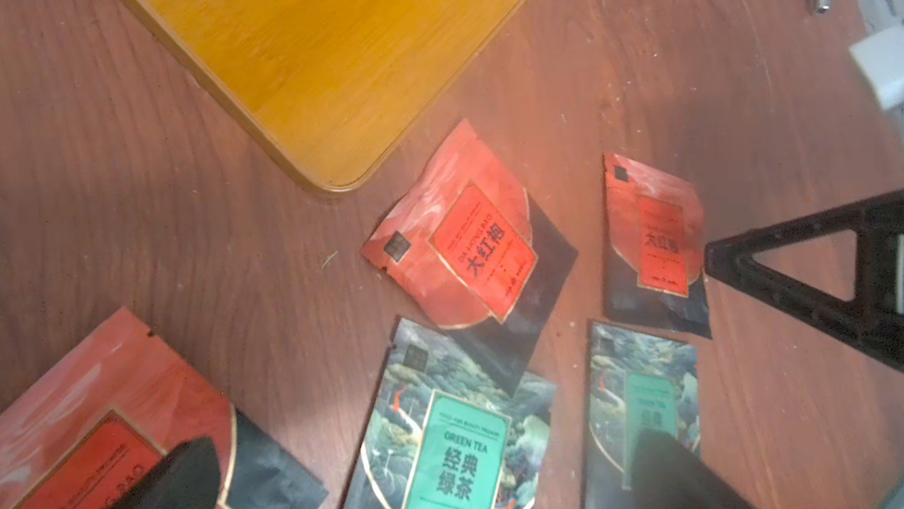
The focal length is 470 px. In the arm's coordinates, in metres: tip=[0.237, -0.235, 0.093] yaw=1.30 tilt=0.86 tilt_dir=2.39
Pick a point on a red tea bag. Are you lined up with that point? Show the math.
Red tea bag: pixel (468, 243)
Going straight down, the gripper lands at: (317, 396)
Gap right in the image: about 0.063 m
Gap up in the image: about 0.056 m
Image right, in the arm's axes = (cos(yaw), sin(yaw)) = (cos(1.30), sin(1.30)) = (0.267, 0.964)
Image up, in the arm's axes = (-sin(yaw), cos(yaw)) = (-0.964, 0.267)
Move = gap right * image right + gap up * image up = 0.063 * (0.267, 0.964) + 0.056 * (-0.964, 0.267) = (-0.037, 0.076) m
Goal = tip + move = (0.237, -0.235) + (-0.037, 0.076) = (0.200, -0.159) m
Distance to move = sqrt((-0.037)^2 + 0.076^2) = 0.085 m
Lined up (within 0.02 m)? 0.085 >= 0.02, so no
